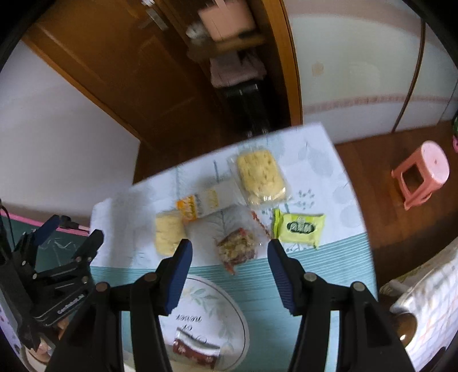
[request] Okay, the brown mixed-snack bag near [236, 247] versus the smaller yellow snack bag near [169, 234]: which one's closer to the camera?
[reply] The brown mixed-snack bag
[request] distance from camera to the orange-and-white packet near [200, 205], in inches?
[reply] Approximately 10.9 inches
